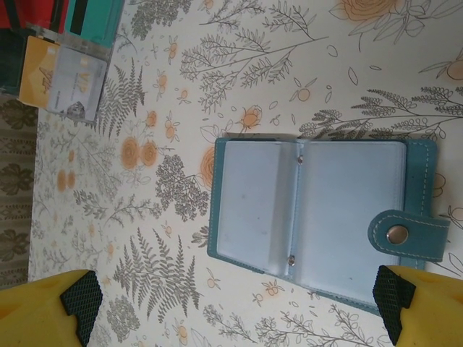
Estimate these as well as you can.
### Is the fingertip distance to the yellow-orange card at (36,69) shorter than 30cm? Answer yes or no.
no

